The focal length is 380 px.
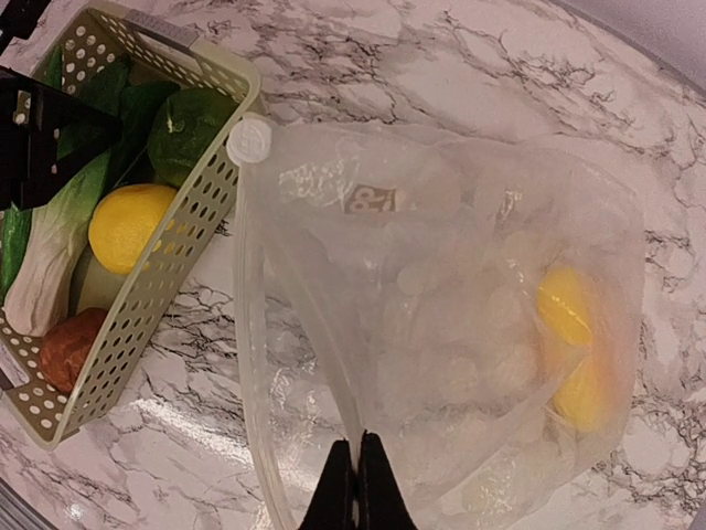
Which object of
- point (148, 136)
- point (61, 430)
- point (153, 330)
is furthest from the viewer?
point (153, 330)

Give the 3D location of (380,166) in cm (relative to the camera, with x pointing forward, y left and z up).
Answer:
(23.9, -2.3, 6.1)

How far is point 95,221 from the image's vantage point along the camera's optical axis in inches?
8.84

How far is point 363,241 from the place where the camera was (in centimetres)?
23.6

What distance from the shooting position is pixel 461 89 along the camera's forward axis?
0.27 m

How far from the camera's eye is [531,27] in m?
0.27

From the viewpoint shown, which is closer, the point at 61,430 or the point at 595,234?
the point at 61,430

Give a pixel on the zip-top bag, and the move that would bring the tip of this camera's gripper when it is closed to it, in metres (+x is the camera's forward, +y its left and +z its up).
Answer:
(441, 277), offset (0.149, -0.063, 0.042)

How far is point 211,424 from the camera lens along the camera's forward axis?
264 mm

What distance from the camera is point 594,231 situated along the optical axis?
0.25 meters

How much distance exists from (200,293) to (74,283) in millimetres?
128

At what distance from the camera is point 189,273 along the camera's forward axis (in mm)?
272

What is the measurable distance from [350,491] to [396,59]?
0.30 metres

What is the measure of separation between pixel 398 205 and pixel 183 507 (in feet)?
0.99

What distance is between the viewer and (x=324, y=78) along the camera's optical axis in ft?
0.91

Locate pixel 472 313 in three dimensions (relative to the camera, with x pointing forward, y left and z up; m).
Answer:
(0.241, -0.085, -0.034)

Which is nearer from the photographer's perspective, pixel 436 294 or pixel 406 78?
pixel 436 294

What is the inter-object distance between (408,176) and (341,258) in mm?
70
